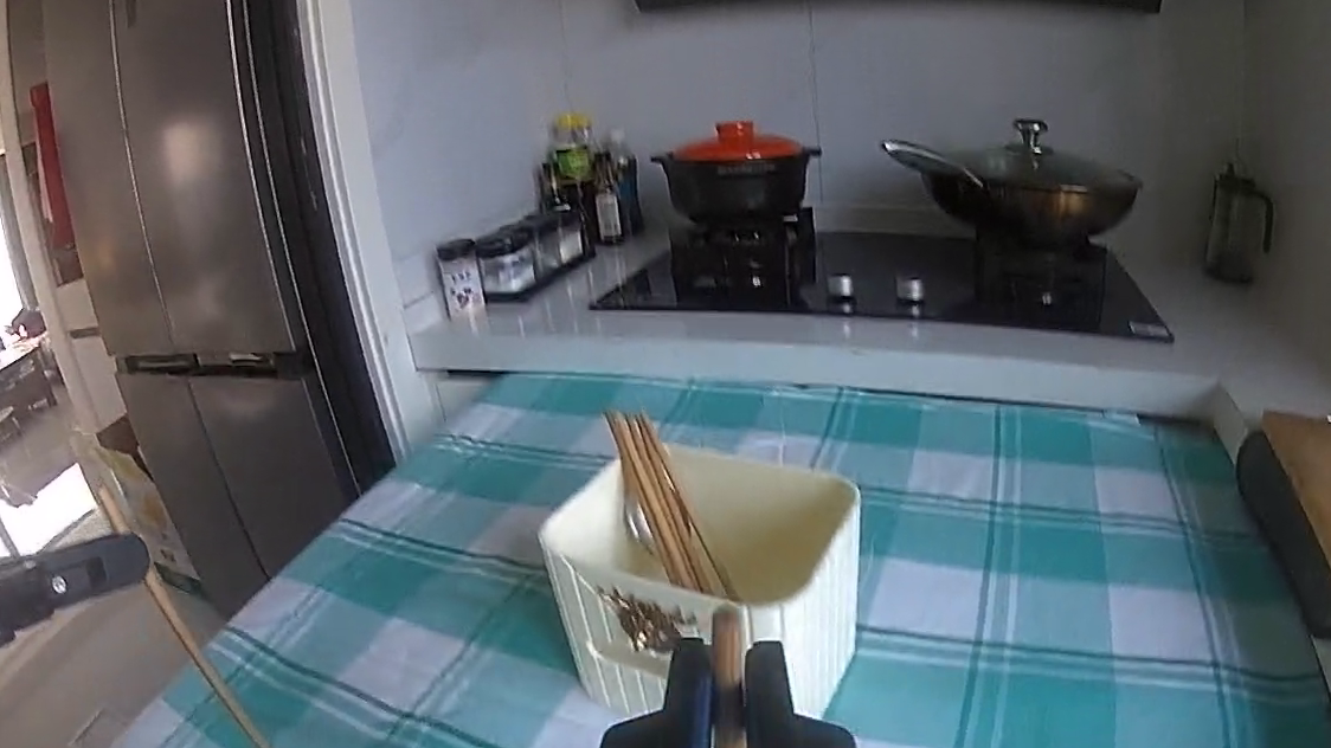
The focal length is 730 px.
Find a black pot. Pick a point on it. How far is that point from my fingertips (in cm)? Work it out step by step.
Where the fingertips would meet: pixel (729, 665), depth: about 12.9 cm
Black pot: pixel (707, 189), depth: about 97.9 cm
Forward = object depth - fingertip depth = 97.9 - 12.9 = 85.0 cm
Right of the fingertips: about -2.3 cm
Down from the fingertips: about -42.5 cm
Distance = sqrt(forward^2 + right^2 + down^2) = sqrt(85.0^2 + (-2.3)^2 + (-42.5)^2) = 95.1 cm
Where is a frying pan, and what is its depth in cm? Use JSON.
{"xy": [1048, 200], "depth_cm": 79.3}
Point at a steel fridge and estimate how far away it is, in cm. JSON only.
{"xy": [187, 221], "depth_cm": 91.8}
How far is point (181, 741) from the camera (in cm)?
41.0
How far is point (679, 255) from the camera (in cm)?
104.5
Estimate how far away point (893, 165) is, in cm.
118.8
